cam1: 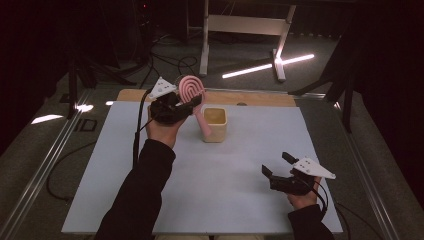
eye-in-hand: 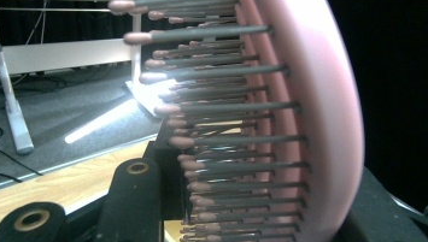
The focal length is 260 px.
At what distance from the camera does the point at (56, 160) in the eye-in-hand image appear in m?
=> 1.24 m.
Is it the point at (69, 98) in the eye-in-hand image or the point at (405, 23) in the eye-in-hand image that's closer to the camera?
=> The point at (405, 23) in the eye-in-hand image.
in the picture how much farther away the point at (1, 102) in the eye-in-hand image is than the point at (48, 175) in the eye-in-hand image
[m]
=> 1.10 m.
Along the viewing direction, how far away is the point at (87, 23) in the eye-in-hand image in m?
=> 1.65 m.
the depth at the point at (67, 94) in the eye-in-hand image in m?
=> 1.72 m.
